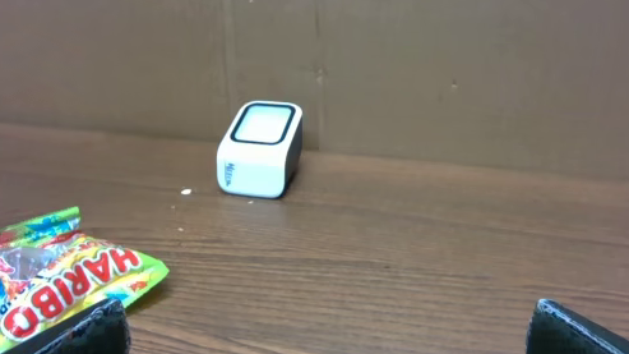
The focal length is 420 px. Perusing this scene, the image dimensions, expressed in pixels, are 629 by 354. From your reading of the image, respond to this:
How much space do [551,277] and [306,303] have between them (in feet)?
0.758

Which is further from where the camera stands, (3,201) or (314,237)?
(3,201)

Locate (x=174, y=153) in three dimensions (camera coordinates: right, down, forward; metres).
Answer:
(-0.219, -0.036, 0.652)

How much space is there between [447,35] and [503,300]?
0.352 metres

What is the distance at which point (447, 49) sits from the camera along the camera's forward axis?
1.808ft

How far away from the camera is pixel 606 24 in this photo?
1.619 feet

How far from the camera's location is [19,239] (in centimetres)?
37.9

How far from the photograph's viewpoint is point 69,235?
39.5 cm

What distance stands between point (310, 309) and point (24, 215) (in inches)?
14.53

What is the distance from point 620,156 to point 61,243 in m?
0.675

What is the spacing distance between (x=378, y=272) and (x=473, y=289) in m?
0.087

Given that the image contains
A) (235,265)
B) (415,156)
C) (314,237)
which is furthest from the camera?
(415,156)

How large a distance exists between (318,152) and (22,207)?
39.6 centimetres

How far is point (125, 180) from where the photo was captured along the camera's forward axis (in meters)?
0.570

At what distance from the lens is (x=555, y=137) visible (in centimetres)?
56.3

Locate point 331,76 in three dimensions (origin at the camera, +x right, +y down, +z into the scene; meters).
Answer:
(0.025, -0.148, 0.606)

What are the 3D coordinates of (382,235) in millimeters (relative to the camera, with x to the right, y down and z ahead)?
(74, 63, 448)

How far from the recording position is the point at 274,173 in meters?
0.505

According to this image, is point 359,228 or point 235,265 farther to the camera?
point 359,228

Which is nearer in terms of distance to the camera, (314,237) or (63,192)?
(314,237)

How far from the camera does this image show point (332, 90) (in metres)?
0.614

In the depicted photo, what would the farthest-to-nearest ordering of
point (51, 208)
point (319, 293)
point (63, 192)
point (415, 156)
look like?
point (415, 156), point (63, 192), point (51, 208), point (319, 293)

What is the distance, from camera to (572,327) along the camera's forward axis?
0.077 meters
